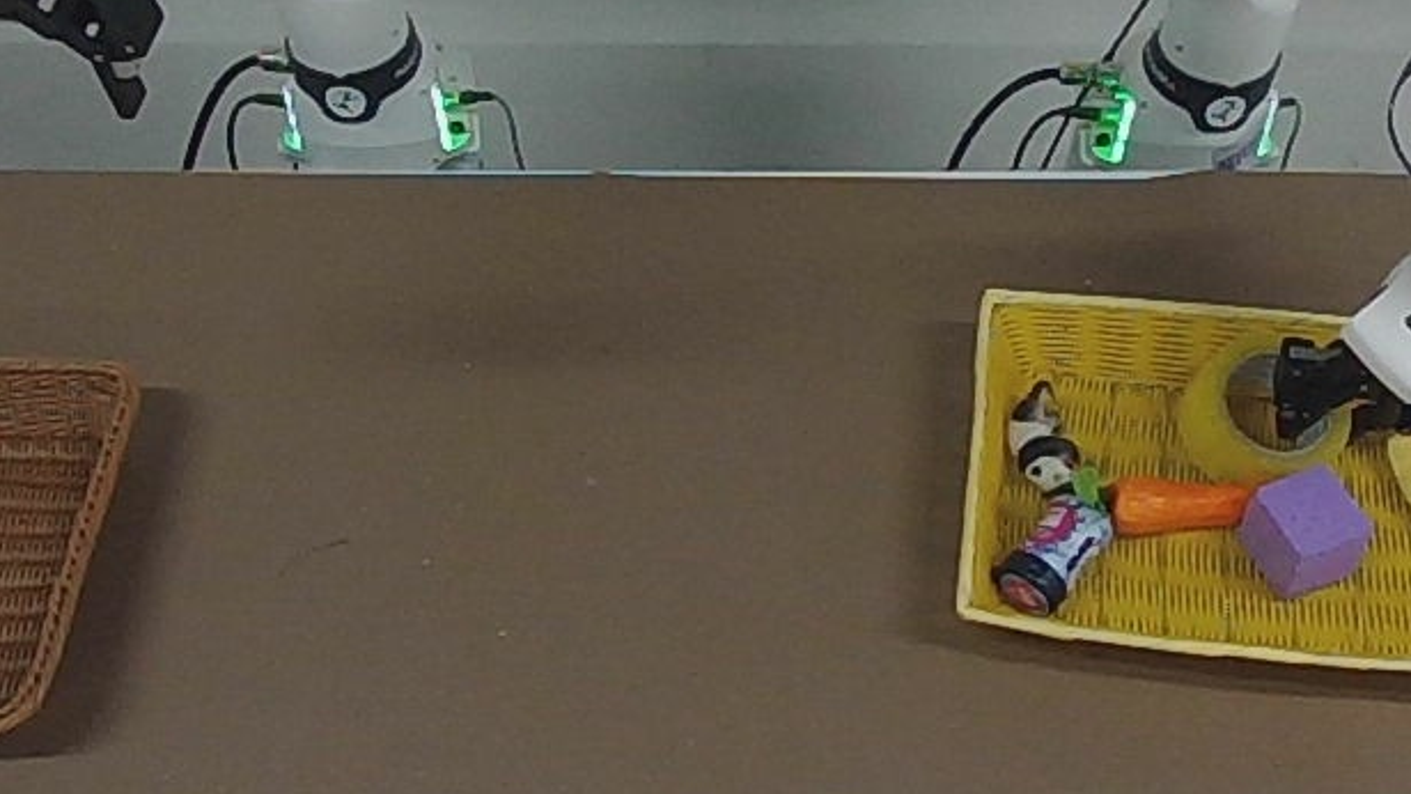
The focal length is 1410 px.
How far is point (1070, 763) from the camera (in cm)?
92.6
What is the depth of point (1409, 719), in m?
0.944
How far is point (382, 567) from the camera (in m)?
1.007
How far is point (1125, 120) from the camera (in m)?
1.374
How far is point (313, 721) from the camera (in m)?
0.940
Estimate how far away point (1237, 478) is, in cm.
101.4
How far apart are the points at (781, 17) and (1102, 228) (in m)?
0.806
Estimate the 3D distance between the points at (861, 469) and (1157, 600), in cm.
23.5
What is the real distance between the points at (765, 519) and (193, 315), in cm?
50.1
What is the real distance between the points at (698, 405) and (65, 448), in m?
0.473
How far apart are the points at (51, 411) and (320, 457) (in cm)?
19.8
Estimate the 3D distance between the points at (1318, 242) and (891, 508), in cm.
46.5
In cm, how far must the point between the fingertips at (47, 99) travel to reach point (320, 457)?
39.8
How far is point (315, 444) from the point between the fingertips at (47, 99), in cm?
40.1
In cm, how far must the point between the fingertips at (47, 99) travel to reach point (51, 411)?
40.2
